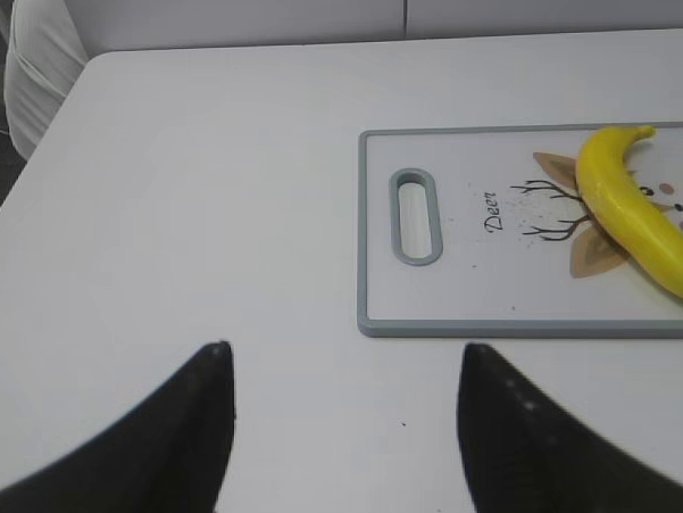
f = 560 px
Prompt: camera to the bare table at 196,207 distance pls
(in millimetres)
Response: 492 millimetres

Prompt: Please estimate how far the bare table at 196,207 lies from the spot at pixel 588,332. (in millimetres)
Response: 330 millimetres

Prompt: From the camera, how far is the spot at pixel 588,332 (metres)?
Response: 0.390 metres

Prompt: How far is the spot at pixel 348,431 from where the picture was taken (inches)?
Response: 14.1 inches

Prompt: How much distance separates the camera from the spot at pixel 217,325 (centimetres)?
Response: 41.3 centimetres

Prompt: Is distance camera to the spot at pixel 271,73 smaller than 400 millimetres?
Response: no

